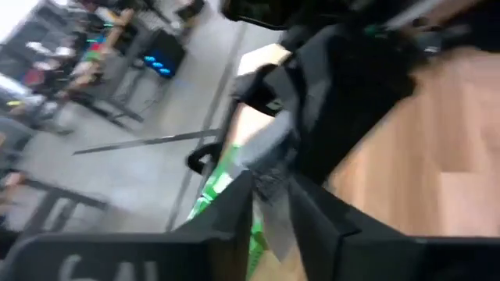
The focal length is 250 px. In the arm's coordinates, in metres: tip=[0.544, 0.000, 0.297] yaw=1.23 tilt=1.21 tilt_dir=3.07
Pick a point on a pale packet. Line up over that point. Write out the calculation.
Pale packet: at (275, 211)
Going straight down, the gripper lands at: (284, 195)
Offset right in the image ≈ -0.007 m
Offset up in the image ≈ -0.004 m
Image right, in the arm's axes = (cos(yaw), sin(yaw)) = (cos(1.23), sin(1.23)) = (0.334, 0.942)
Image up, in the arm's axes = (-sin(yaw), cos(yaw)) = (-0.942, 0.334)
Move = offset right * image right + offset up * image up = -0.007 * (0.334, 0.942) + (-0.004) * (-0.942, 0.334) = (0.001, -0.008) m
Goal = tip + move = (0.544, 0.000) + (0.001, -0.008) = (0.545, -0.008) m
Distance to move = sqrt(0.001^2 + (-0.008)^2) = 0.008 m
Lined up already (within 0.02 m)? 0.008 < 0.02, so yes
